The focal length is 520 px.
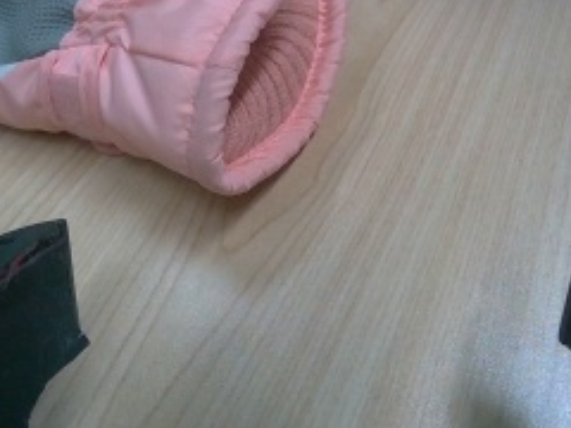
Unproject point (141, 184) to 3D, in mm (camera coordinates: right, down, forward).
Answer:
(-43, -9, 154)

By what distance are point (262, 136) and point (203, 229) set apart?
0.031m

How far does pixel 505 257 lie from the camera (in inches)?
5.16

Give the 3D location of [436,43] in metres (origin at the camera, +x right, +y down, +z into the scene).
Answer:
(0.054, -0.061, 0.187)

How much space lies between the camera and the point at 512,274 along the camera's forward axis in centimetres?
12.8

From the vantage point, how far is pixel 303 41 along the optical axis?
5.93 inches

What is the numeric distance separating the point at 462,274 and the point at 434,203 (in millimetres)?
23

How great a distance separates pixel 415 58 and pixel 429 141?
0.135ft

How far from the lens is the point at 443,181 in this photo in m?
0.148

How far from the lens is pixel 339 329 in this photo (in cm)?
12.2

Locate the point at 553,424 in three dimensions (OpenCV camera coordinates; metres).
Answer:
(0.055, 0.043, 0.106)

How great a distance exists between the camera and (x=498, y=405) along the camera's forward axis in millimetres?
109

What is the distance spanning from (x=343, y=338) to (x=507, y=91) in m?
0.102

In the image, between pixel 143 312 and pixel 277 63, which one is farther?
pixel 277 63

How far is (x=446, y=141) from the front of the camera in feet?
0.517

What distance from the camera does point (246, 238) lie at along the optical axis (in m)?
0.139

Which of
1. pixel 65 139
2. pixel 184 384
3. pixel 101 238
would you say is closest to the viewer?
pixel 184 384

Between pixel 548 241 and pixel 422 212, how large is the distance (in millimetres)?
32

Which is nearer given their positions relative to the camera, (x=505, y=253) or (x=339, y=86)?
(x=505, y=253)

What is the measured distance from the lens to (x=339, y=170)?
0.153 meters

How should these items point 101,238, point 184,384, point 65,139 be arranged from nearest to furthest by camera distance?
point 184,384 < point 101,238 < point 65,139

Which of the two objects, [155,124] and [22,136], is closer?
[155,124]

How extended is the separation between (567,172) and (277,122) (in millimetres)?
83
